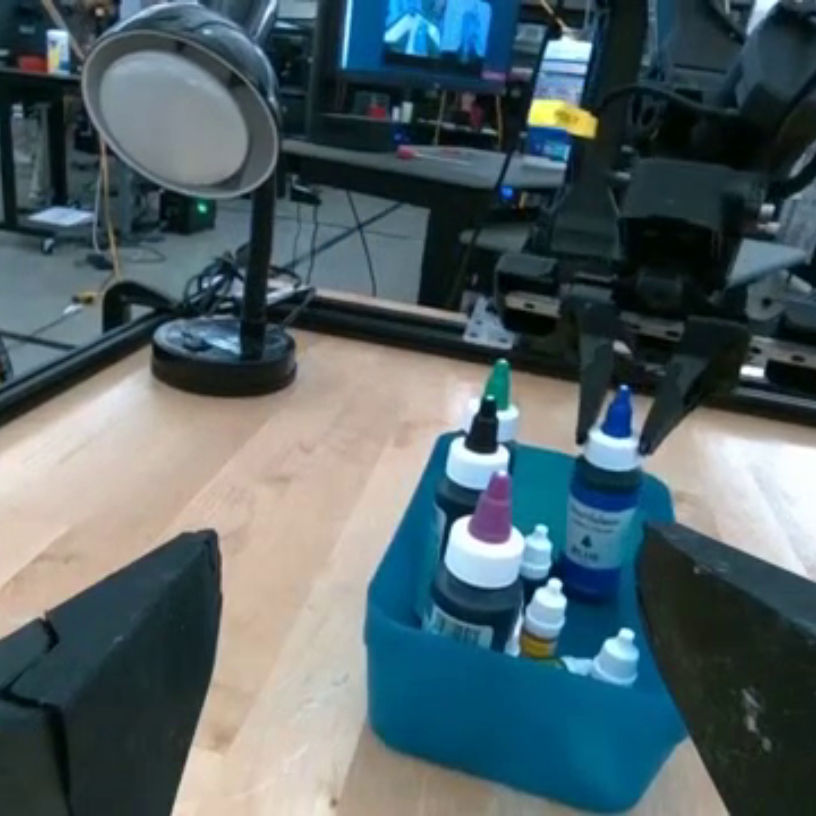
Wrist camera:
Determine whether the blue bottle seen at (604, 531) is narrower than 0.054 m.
yep
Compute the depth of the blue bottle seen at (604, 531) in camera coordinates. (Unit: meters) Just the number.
0.379
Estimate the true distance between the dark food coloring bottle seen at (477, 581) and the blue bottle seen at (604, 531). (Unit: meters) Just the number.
0.127
